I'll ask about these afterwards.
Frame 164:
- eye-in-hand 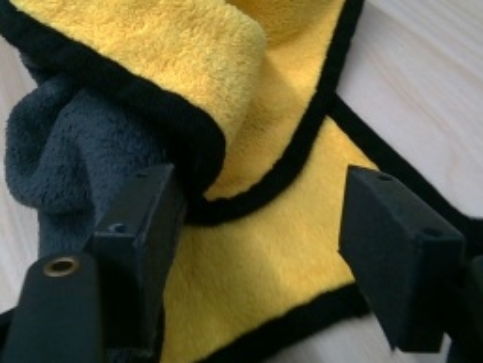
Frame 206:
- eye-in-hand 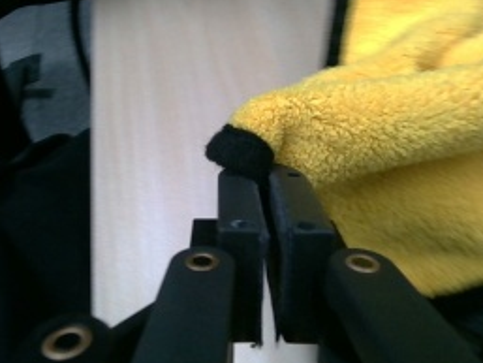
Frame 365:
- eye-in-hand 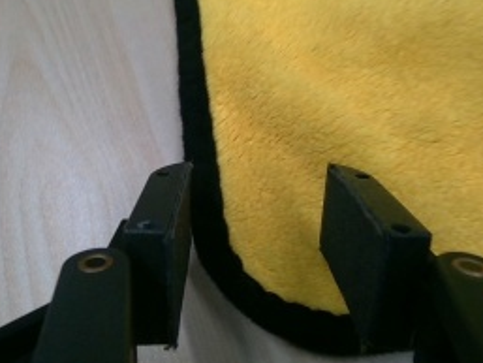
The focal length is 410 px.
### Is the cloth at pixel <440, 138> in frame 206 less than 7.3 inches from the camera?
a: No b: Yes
b

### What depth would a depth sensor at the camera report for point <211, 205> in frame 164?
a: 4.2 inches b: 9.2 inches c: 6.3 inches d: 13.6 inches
c

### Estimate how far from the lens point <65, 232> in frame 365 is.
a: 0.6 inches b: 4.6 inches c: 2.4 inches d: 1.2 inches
b

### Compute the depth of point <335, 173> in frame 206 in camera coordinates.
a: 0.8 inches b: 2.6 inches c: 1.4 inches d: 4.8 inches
d

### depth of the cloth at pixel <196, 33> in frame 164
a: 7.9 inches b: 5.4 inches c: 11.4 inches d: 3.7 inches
b

